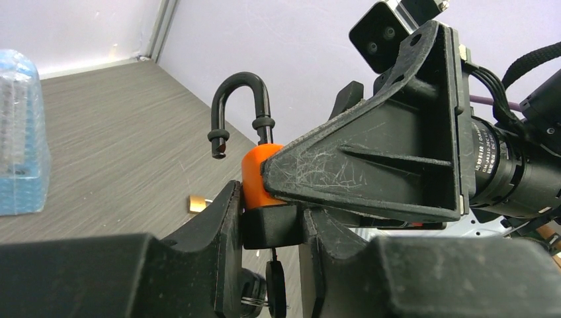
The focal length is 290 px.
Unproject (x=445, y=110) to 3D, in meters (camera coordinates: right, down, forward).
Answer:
(0.077, -0.023, 0.132)

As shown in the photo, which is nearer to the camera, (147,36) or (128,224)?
(128,224)

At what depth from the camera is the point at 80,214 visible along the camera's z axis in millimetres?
436

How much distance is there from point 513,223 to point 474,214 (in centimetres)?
5.1

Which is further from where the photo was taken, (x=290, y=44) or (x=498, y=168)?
(x=290, y=44)

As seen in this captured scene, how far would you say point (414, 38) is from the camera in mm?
153

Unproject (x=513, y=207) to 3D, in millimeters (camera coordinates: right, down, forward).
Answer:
(150, 30, 182)

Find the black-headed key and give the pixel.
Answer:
[276,289]

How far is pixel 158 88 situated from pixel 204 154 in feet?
0.77

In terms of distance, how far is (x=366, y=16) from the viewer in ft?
0.66

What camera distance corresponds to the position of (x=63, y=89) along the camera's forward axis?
58.2 centimetres

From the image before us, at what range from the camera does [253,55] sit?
74.9 centimetres

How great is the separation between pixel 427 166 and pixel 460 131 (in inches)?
0.93

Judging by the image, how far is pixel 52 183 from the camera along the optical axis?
445 mm

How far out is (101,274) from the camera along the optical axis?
0.03 metres

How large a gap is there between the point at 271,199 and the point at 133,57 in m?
0.84

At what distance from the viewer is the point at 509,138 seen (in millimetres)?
174

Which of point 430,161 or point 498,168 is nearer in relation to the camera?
point 430,161
